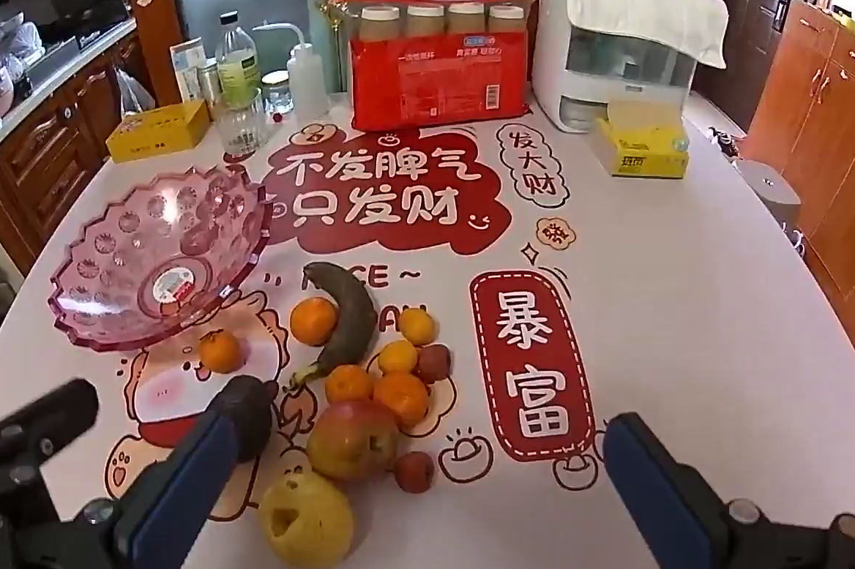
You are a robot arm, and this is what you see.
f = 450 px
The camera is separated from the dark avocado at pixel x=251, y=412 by 12.6 in.
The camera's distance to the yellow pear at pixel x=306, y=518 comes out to 10.0 in.
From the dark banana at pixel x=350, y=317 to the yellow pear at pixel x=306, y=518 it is 7.5 in.
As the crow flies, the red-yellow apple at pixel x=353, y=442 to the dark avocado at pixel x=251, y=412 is 3.5 in.
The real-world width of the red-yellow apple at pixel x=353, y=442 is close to 2.8 in.
